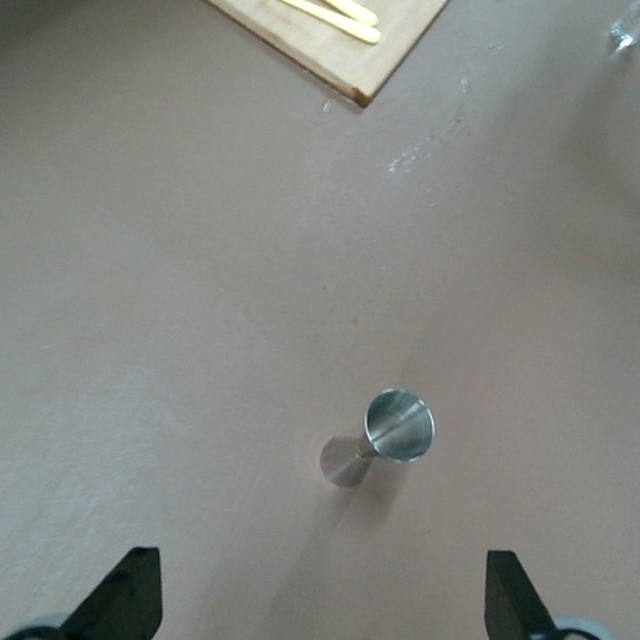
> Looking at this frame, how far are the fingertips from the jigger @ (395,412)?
Roughly 20.6 cm.
